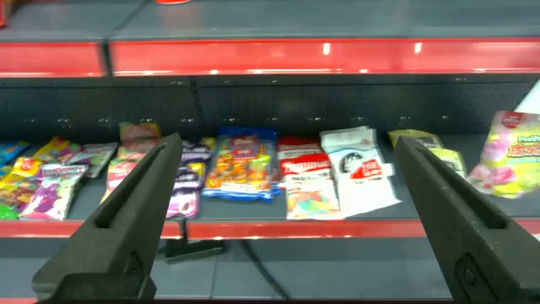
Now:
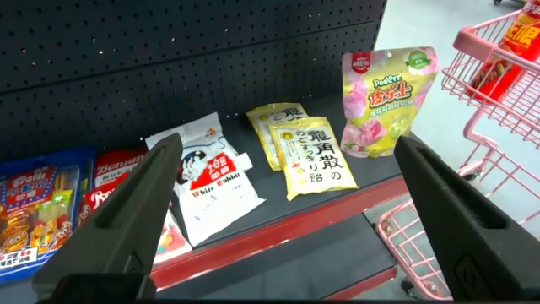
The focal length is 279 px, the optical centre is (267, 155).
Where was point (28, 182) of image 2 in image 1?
[243, 144]
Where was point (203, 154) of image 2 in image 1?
[359, 157]
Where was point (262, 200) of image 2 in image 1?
[399, 201]
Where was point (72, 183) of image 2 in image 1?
[267, 151]
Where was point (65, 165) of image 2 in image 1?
[262, 138]
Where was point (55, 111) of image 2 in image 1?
[269, 102]
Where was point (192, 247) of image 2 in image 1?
[344, 217]
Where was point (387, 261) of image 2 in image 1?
hidden
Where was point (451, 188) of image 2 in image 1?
on the gripper
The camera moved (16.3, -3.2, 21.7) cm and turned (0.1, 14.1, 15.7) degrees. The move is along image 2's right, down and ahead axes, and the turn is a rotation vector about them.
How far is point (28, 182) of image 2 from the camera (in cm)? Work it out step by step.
Match in image 1: (243, 144)
Lens distortion: small
Corrected for the turn = (243, 144) rotated by (-0.1, -14.1, -15.7) degrees = (170, 161)
Disparity in x = 170 - 28 = 142 px
Pixels from centre = 170 - 267 = -97 px
Depth = (focal length * move right - pixels from centre * move ahead) / disparity = (279 * 16.3 - (-97) * 21.7) / 142 = (4547.7 - (-2104.9)) / 142 = 6652.6 / 142 = 46.8 cm
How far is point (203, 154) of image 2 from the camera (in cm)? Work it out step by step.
Match in image 1: (359, 157)
Lens distortion: small
Corrected for the turn = (359, 157) rotated by (-0.1, -14.1, -15.7) degrees = (285, 143)
Disparity in x = 285 - 203 = 82 px
Pixels from centre = 285 - 267 = 18 px
Depth = (focal length * move right - pixels from centre * move ahead) / disparity = (279 * 16.3 - 18 * 21.7) / 82 = (4547.7 - 390.6) / 82 = 4157.1 / 82 = 50.7 cm
